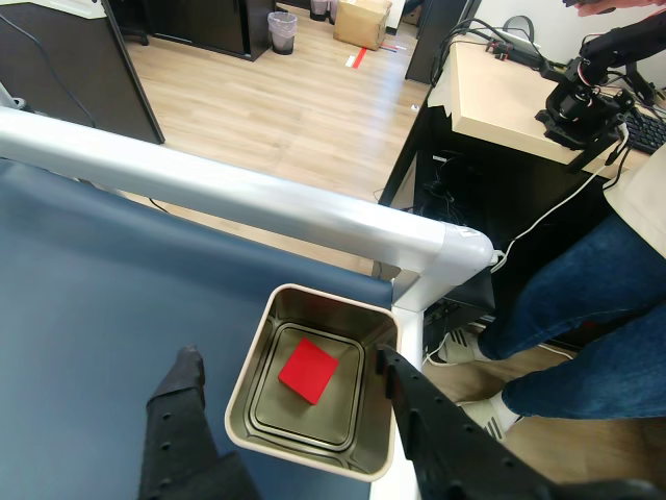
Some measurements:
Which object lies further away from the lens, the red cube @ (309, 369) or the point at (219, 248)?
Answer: The point at (219, 248)
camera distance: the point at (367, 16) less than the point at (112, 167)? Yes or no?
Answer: No
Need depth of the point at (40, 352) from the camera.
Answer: 0.195 m
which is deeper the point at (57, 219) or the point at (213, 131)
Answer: The point at (213, 131)
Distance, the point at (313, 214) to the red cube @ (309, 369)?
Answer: 0.111 m
